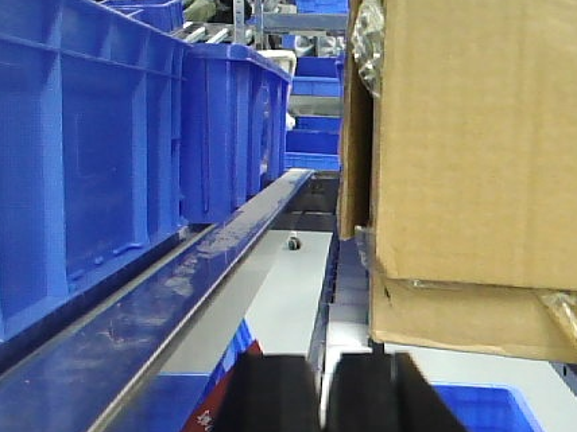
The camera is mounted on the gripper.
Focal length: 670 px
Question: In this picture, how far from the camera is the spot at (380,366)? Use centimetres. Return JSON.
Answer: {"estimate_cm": 10.3}

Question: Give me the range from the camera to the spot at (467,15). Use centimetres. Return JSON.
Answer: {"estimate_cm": 28.4}

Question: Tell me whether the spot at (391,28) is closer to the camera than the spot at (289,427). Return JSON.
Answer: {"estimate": false}

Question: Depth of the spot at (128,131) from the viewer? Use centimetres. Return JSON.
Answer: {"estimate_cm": 46.3}

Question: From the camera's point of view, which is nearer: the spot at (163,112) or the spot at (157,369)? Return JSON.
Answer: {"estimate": "spot at (157,369)"}

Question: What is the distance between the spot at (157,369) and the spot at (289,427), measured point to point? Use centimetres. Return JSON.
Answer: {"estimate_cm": 20.0}

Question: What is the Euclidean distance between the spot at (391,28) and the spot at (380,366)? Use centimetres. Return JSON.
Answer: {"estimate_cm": 21.6}

